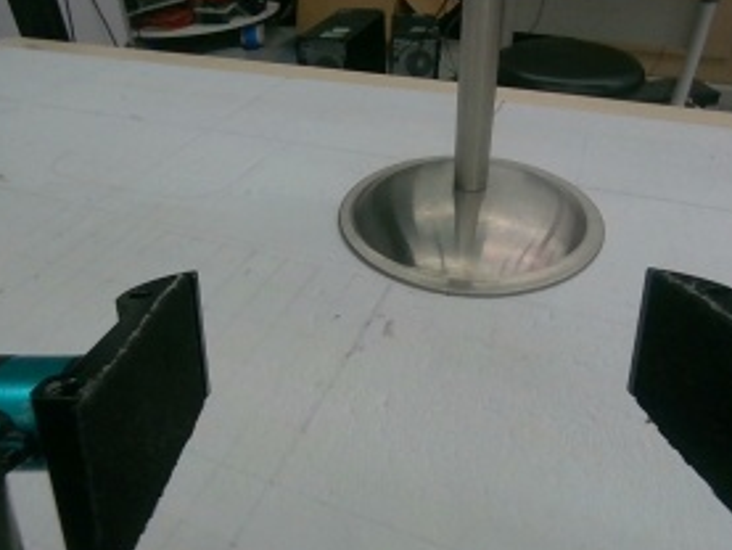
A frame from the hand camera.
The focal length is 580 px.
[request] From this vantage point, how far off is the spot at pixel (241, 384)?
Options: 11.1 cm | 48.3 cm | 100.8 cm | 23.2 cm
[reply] 23.2 cm
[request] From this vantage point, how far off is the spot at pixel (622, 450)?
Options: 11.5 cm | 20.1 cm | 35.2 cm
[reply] 20.1 cm
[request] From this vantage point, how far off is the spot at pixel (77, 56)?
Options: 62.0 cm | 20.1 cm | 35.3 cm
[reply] 62.0 cm
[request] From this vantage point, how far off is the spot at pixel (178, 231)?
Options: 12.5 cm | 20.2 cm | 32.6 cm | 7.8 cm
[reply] 32.6 cm
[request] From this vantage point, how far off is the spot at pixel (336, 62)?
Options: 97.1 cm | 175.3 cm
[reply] 175.3 cm
